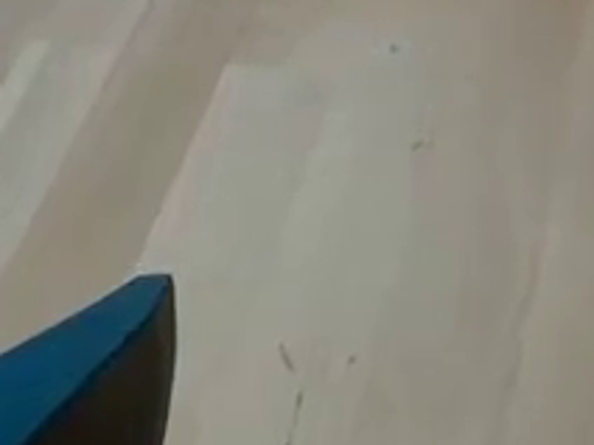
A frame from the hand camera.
Let me check the distance from the spot at (441, 415) to the spot at (166, 172).
a. 0.14m b. 0.22m
a.

what is distance between the spot at (472, 46) and the spot at (514, 26)
0.02m

Can you tell how far the spot at (141, 320) is from the camera?
a. 0.10m b. 0.05m
a.

